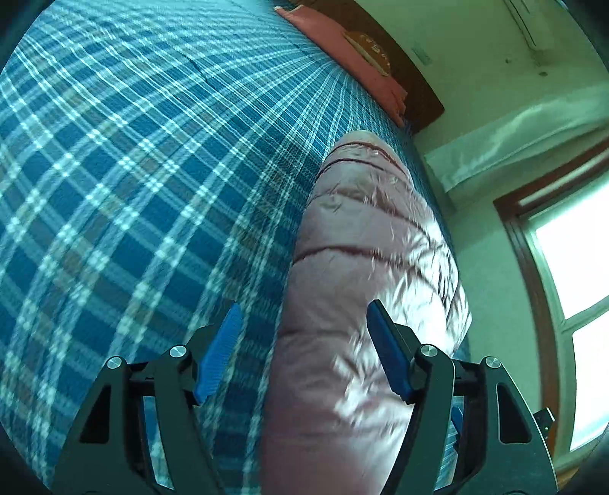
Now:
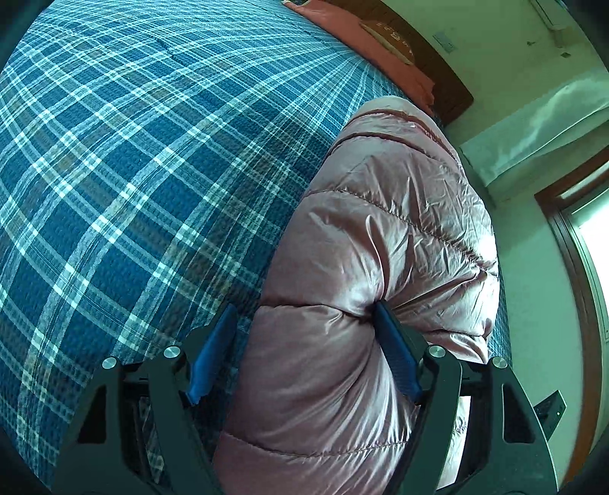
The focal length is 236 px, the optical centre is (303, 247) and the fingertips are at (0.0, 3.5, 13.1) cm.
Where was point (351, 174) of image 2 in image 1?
[340, 184]
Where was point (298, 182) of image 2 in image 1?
[299, 190]
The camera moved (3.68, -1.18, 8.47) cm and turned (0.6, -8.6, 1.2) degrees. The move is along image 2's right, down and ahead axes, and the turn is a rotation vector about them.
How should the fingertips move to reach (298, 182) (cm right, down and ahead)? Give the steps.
In image 1: (299, 190)
Lens distortion: small
Without the rotation = (299, 190) rotated by (-0.6, 8.6, -1.2) degrees = (333, 192)
Disparity in x = 333 − 298 = 35 px
Pixels from centre = 333 − 303 = 30 px
Depth = (focal length × move right − pixels from centre × move ahead) / disparity = (236 × 3.68 − 30 × 8.47) / 35 = (868.48 − 254.1) / 35 = 614.38 / 35 = 17.6 cm
Right of the camera ≈ -0.4 cm
Down from the camera ≈ -5.0 cm
From the fingertips = (right, down, depth) − fingertips = (-0.4, -5.0, 17.6) − (0.0, 3.5, 13.1) = (-0.4, -8.5, 4.5) cm
Between the fingers? no
